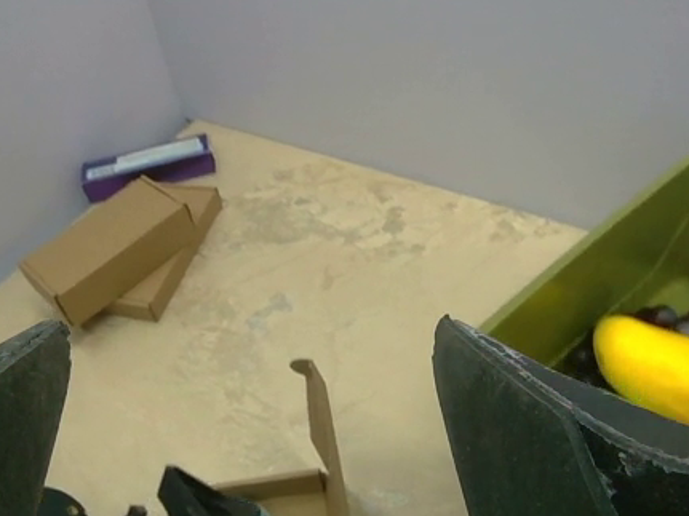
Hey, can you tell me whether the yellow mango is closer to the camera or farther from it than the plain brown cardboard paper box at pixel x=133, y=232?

Closer.

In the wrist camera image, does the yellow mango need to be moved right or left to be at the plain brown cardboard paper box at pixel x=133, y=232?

Left.

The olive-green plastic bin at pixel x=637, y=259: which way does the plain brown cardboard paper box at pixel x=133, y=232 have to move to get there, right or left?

Right.

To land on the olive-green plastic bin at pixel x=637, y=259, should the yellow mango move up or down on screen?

Up.

